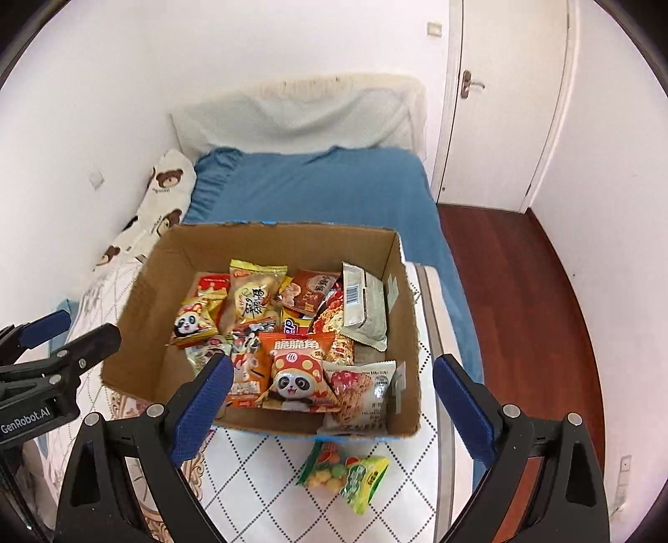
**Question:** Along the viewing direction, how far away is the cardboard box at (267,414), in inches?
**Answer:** 11.0

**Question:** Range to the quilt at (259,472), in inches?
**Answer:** 9.4

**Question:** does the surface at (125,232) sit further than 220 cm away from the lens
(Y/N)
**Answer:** N

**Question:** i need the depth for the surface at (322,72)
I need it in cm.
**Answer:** 106.4

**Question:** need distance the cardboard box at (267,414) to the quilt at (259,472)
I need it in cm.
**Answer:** 7.8

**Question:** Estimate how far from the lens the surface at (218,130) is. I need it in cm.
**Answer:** 130.4

